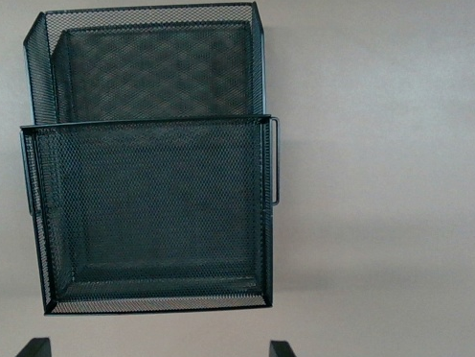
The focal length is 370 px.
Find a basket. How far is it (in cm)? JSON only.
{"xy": [150, 210], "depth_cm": 52.3}
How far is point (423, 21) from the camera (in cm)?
47.7
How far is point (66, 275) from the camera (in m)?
0.46
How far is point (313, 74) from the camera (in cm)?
49.2
